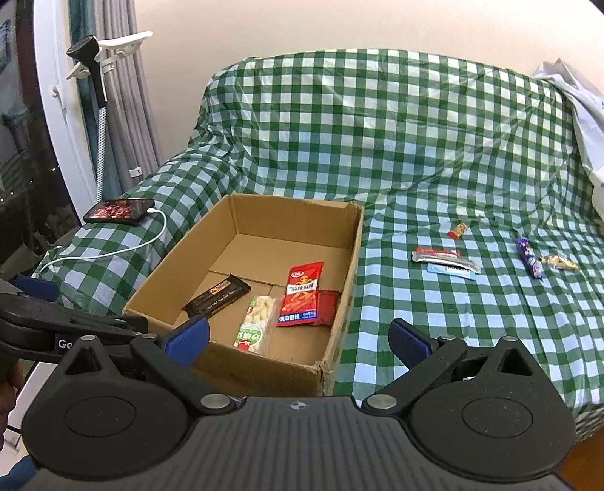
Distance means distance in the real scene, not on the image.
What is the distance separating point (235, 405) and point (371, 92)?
79.6 cm

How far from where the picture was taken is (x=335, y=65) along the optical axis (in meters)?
0.653

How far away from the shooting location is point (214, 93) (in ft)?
2.422

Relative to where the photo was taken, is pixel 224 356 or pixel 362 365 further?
pixel 362 365

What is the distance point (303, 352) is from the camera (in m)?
0.379

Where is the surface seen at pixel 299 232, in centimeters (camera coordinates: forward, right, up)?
(57.2, 0.1, 4.2)

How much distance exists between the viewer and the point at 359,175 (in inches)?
29.59

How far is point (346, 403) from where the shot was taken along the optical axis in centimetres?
5.7

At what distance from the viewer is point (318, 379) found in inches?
10.40

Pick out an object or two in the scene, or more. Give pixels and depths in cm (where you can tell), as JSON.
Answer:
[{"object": "small red-and-gold candy", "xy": [458, 229], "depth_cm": 60.5}, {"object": "gold-wrapped candy", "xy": [559, 261]}, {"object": "green-and-white checked cover", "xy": [378, 132], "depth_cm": 69.9}, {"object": "purple bar", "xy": [529, 258], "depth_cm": 48.3}, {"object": "red-and-silver bar", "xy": [444, 257], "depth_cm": 54.5}]

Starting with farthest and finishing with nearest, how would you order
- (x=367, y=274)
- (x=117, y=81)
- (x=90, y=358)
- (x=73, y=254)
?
(x=117, y=81) > (x=367, y=274) > (x=73, y=254) > (x=90, y=358)

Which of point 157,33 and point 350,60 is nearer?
point 350,60

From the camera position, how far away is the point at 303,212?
543 millimetres

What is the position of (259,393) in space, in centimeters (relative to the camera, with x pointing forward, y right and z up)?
(32.2, -5.0, -17.6)

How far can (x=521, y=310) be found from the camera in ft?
1.334

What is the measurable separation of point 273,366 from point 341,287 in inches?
9.27

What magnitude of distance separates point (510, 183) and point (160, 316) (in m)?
0.927

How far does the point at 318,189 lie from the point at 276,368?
0.599 metres
